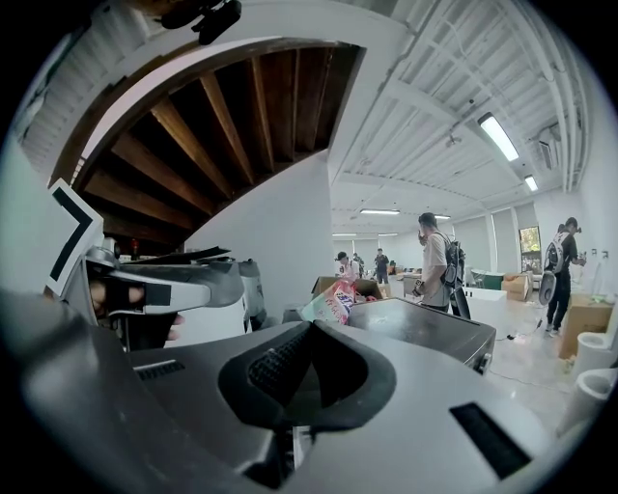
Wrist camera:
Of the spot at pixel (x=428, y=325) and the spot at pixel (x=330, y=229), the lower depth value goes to the spot at pixel (x=428, y=325).
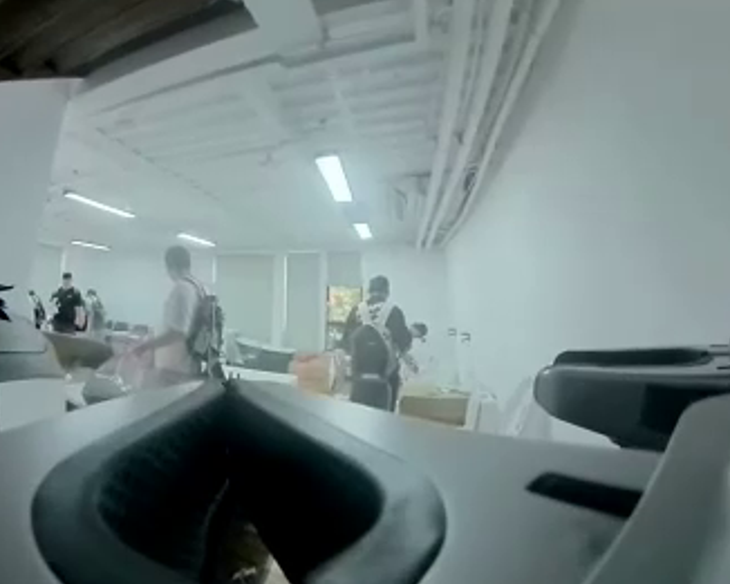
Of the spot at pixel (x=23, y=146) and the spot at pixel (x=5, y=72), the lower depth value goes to the spot at pixel (x=5, y=72).
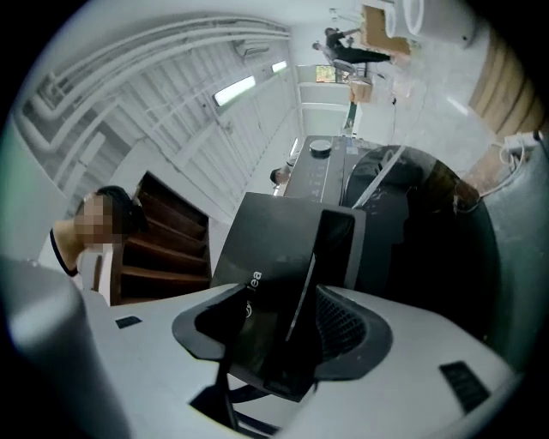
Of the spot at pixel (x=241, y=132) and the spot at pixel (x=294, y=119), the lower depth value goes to the spot at pixel (x=241, y=132).
